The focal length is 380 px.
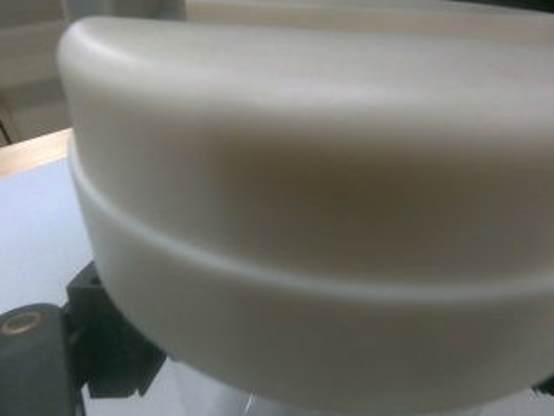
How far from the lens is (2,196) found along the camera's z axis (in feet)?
0.738

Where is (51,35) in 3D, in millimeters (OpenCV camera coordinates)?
(-700, -534, 1173)

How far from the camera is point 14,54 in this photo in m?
1.126

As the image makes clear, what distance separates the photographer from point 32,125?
1.234 metres

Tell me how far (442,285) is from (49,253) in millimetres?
192

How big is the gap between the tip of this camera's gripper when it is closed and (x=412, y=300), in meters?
0.069

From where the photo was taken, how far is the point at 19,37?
111.8cm

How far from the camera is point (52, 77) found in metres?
1.223

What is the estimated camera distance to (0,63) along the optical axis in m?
1.108

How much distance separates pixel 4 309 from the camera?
15.8cm

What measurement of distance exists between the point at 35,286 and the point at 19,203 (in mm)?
75

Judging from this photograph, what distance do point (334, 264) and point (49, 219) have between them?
0.208 m

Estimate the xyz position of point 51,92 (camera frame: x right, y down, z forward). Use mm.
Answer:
(-739, -377, 1239)

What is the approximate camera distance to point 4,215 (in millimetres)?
210

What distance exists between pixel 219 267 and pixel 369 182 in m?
0.021

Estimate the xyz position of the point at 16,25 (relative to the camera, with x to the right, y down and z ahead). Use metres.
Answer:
(-0.756, -0.530, 1.101)

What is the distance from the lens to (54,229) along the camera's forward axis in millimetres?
199

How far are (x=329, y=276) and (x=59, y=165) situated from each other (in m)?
0.259

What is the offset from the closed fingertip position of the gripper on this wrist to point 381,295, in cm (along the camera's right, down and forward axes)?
(0.0, 0.3, -6.9)
